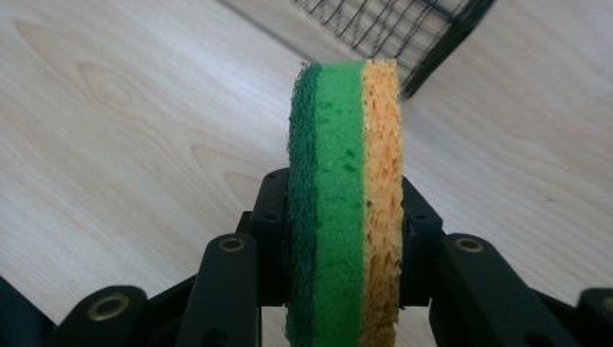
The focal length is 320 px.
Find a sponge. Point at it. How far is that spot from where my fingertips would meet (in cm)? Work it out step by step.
Where the fingertips would meet: at (330, 191), depth ≈ 11.2 cm
Sponge: at (346, 140), depth ≈ 7.2 cm
Ahead = object depth - fingertip depth = 7.2 - 11.2 = -4.0 cm
Right of the fingertips ≈ 0.0 cm
Down from the fingertips ≈ -1.4 cm
Total distance = √(ahead² + right² + down²) = √((-4.0)² + 0.0² + (-1.4)²) = 4.2 cm
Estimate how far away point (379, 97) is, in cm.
7.5
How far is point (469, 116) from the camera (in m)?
0.20
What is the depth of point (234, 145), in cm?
20.0
